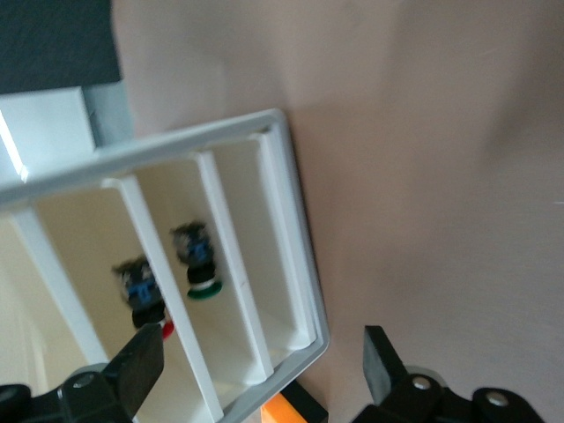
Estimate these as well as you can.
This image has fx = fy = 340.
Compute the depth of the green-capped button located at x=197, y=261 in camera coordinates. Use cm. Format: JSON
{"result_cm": 34.9}

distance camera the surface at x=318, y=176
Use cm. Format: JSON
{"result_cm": 33.0}

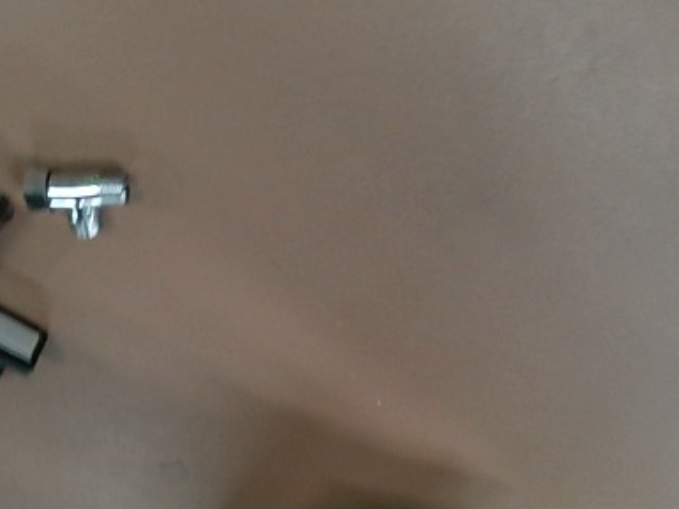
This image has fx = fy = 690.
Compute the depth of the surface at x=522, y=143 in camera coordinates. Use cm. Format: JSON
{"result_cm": 40.9}

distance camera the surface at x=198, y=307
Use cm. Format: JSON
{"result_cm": 45.9}

